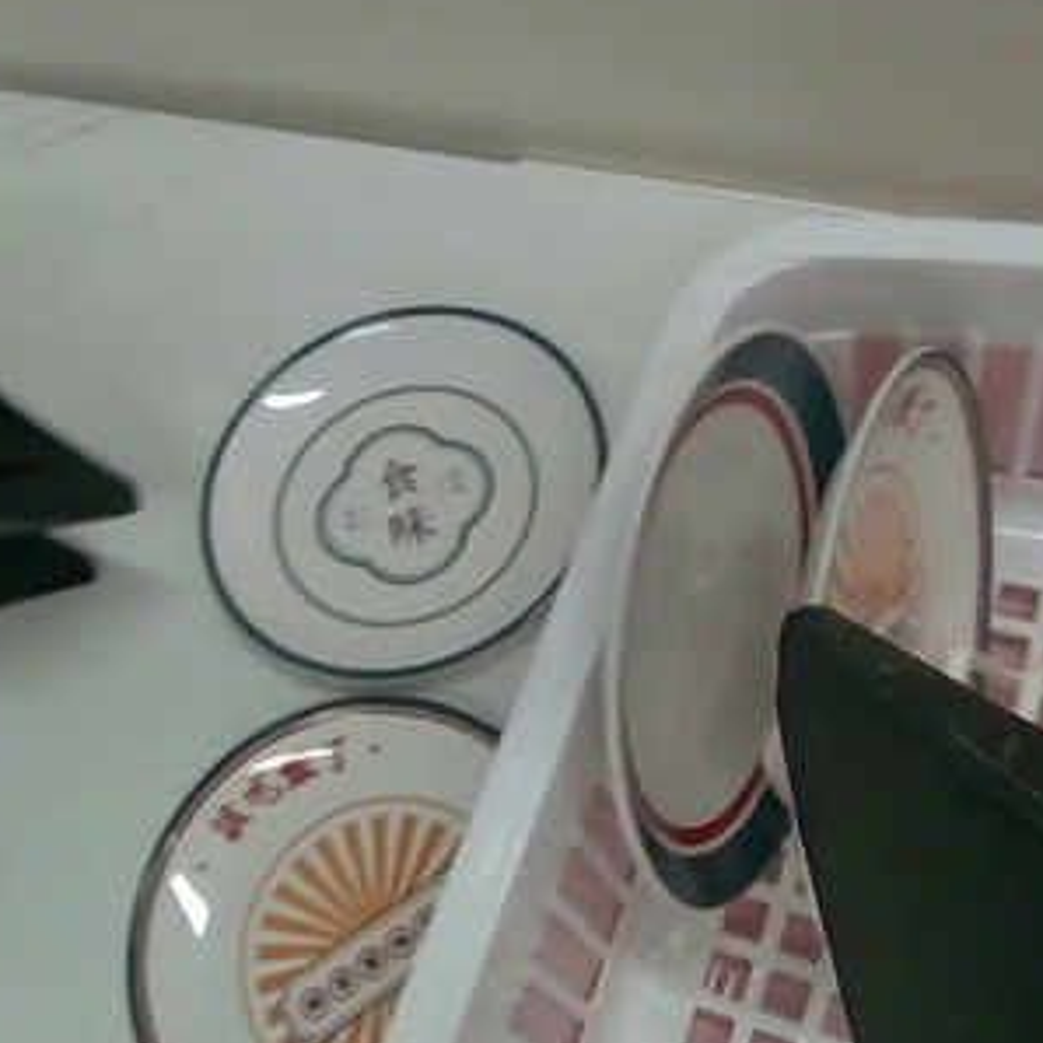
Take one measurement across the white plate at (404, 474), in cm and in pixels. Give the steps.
True size ≈ 17.5 cm
Opposite edges: (337, 673), (459, 308)
Apparent size = √((459 - 337)² + (673 - 308)²) = 385 px
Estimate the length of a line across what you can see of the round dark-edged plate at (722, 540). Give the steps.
True size ≈ 16.6 cm
Opposite edges: (674, 895), (756, 330)
Apparent size = √((756 - 674)² + (895 - 330)²) = 571 px
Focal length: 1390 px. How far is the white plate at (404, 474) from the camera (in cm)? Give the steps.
Distance = focal length · true size / apparent size = 1390 · 17.5 / 385 = 63.2 cm
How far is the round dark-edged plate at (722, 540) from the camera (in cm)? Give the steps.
Distance = focal length · true size / apparent size = 1390 · 16.6 / 571 = 40.4 cm
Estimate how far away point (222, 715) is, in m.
0.574
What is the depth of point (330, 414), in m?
0.631
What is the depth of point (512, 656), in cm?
55.1
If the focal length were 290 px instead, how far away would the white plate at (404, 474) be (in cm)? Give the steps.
Distance = focal length · true size / apparent size = 290 · 17.5 / 385 = 13.2 cm
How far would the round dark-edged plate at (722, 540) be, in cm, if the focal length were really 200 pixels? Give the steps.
Distance = focal length · true size / apparent size = 200 · 16.6 / 571 = 5.8 cm
